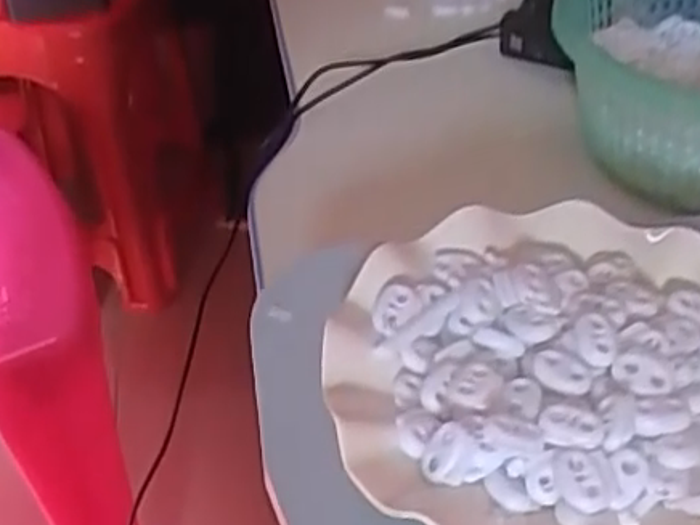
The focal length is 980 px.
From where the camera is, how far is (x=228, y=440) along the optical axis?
122.0 cm

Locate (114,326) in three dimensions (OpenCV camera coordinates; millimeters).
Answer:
(-366, 101, 1522)

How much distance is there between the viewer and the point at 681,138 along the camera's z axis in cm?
53.9

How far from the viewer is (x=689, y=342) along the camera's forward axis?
367 mm

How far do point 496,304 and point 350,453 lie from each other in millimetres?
87

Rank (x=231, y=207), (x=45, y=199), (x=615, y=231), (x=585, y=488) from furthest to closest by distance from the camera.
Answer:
(x=231, y=207) > (x=45, y=199) > (x=615, y=231) > (x=585, y=488)

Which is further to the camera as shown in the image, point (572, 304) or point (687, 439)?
point (572, 304)

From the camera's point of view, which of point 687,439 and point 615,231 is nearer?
point 687,439

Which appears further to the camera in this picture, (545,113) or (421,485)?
(545,113)

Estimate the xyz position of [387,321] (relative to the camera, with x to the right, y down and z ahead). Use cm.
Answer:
(1.4, 2.3, 37.7)

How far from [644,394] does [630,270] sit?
71 millimetres

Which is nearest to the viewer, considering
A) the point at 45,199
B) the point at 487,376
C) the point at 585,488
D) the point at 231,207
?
the point at 585,488

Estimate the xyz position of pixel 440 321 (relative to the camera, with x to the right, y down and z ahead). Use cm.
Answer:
(3.5, 2.4, 38.3)

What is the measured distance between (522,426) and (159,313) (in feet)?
3.918

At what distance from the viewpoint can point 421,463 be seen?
33.2cm

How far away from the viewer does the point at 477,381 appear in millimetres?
353

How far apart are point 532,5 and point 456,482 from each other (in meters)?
0.474

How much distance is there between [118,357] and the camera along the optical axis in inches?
59.34

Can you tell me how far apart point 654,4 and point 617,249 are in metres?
0.287

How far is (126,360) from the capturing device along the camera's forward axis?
149.3 centimetres

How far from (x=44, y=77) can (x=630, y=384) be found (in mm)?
1326

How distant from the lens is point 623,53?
615mm

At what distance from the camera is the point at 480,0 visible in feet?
2.488
